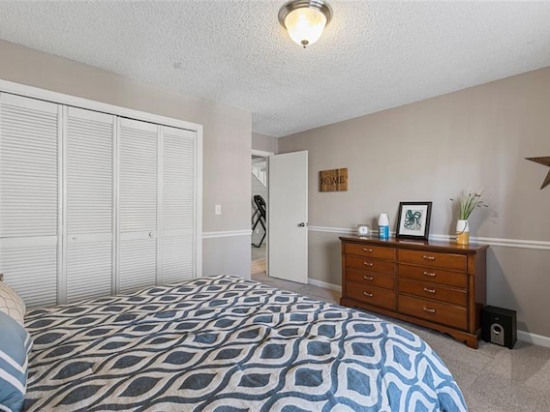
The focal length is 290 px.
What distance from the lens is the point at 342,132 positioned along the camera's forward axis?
3.92m

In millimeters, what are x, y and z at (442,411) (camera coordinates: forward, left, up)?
(1108, -657, -807)

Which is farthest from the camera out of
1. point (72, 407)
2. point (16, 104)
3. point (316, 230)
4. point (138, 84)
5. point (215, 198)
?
point (316, 230)

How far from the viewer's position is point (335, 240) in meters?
4.03

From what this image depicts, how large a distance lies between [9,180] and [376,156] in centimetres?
349

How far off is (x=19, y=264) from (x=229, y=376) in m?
2.14

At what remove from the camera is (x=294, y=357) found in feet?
3.41

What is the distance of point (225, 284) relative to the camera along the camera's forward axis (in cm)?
199

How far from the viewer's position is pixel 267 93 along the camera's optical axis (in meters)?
3.02

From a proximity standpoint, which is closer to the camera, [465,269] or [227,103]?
[465,269]

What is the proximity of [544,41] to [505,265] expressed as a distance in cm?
181

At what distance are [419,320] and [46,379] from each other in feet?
9.03

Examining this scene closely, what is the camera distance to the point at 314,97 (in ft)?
10.1

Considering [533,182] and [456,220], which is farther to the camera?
[456,220]

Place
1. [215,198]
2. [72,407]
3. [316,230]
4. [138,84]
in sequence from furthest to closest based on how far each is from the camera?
[316,230] → [215,198] → [138,84] → [72,407]

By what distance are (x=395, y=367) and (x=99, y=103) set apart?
2.86 metres

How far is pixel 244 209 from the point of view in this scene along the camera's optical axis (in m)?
3.60

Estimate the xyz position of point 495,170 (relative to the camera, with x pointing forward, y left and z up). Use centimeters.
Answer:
(261, -206, 33)

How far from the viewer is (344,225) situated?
3898 mm

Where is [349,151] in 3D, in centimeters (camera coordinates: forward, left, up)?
(384, -100, 73)

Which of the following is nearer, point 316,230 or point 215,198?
point 215,198

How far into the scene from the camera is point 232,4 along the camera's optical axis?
1689 millimetres

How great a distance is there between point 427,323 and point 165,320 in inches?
92.0
